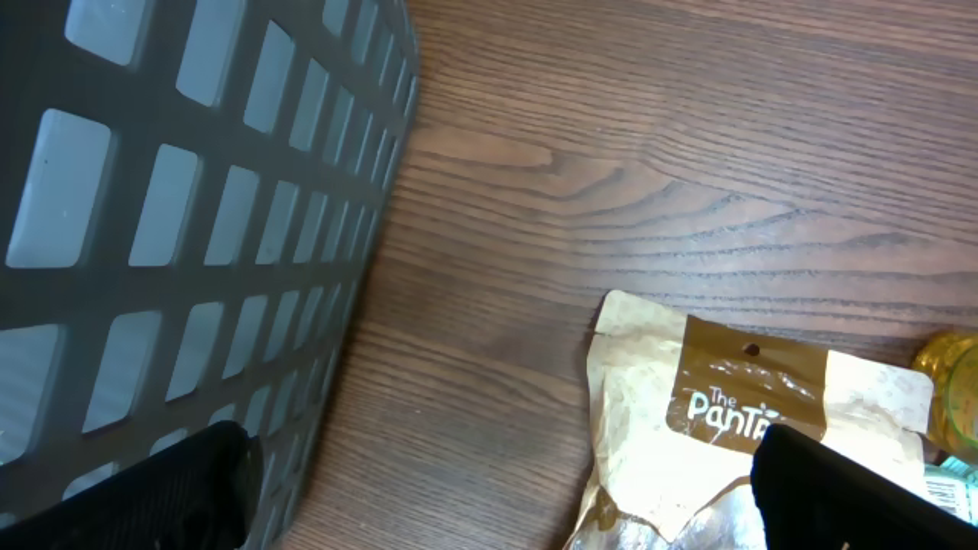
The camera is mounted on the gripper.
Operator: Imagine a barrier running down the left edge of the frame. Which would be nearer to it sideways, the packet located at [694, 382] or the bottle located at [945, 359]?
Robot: The packet.
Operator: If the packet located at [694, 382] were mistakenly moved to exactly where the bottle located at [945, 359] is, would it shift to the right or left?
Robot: Right.
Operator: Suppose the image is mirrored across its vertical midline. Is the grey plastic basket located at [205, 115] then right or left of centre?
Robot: Right.
